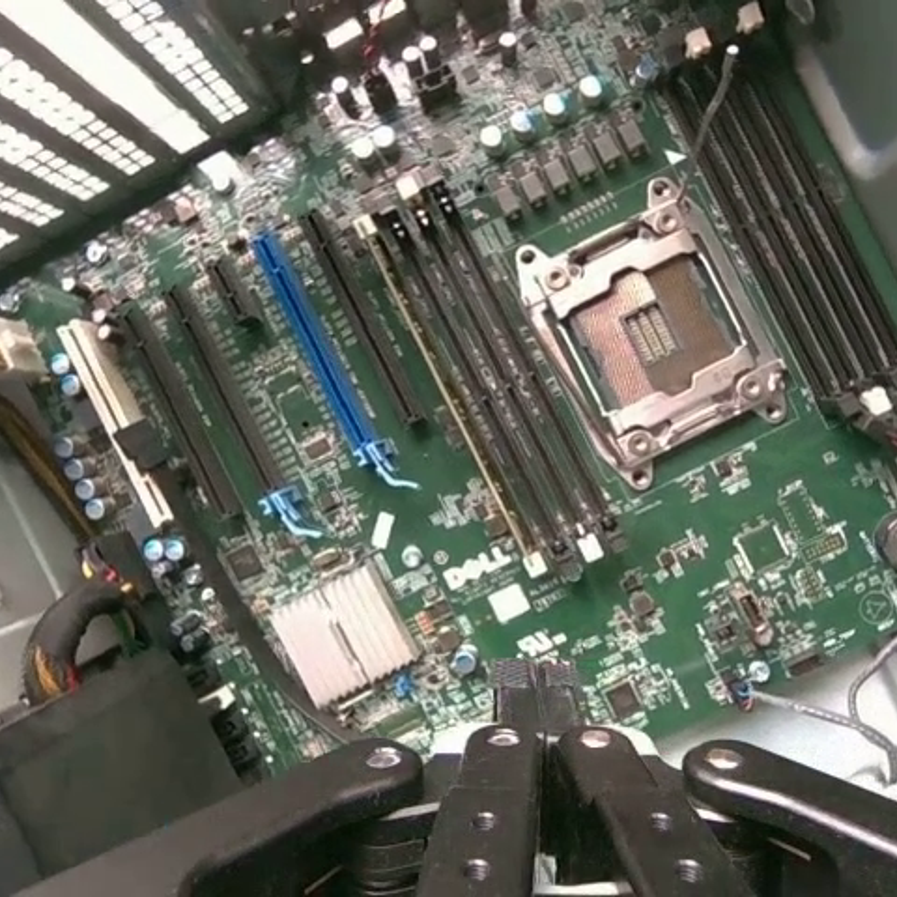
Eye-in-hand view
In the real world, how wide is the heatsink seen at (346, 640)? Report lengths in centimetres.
4.4 centimetres, roughly.
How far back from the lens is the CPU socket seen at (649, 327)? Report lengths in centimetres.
It's roughly 27.8 centimetres from the lens.
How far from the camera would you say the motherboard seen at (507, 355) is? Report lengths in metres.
The motherboard seen at (507, 355) sits about 0.283 metres away.
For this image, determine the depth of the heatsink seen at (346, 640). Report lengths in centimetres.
It's roughly 28.1 centimetres from the lens.
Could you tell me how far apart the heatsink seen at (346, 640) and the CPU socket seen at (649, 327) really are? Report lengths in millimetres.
165 millimetres or so.
